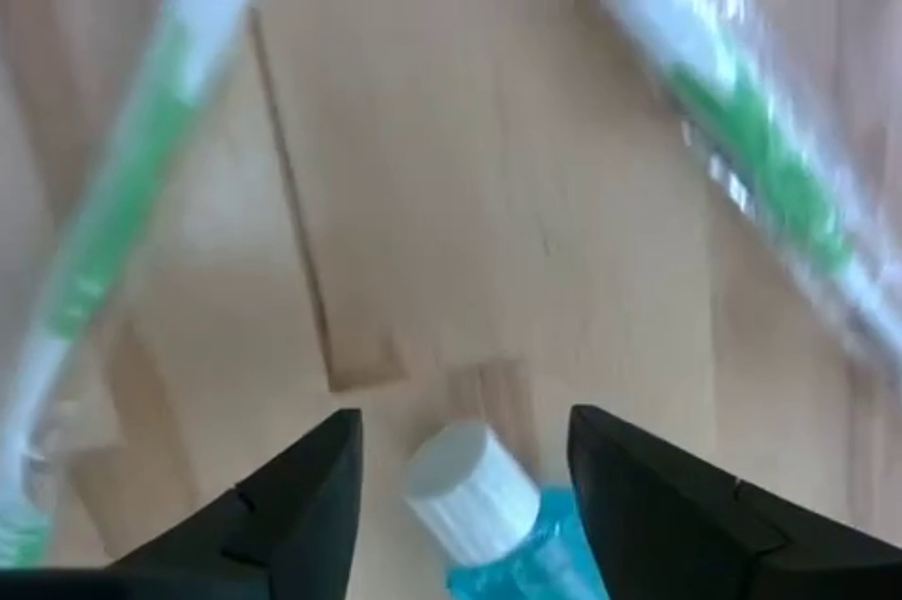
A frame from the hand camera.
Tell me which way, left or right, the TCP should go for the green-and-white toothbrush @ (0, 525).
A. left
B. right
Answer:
A
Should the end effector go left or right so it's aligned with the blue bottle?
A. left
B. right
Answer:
B
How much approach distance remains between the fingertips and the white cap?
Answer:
12 millimetres
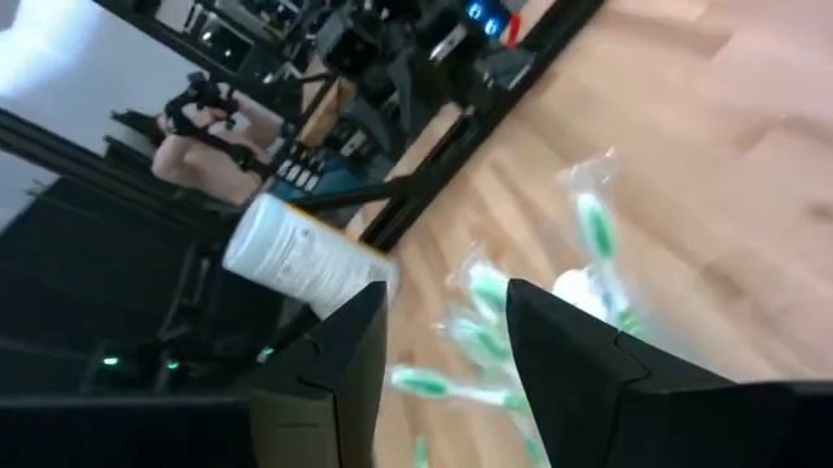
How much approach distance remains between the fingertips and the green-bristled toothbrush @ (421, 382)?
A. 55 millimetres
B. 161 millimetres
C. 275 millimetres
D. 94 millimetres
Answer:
D
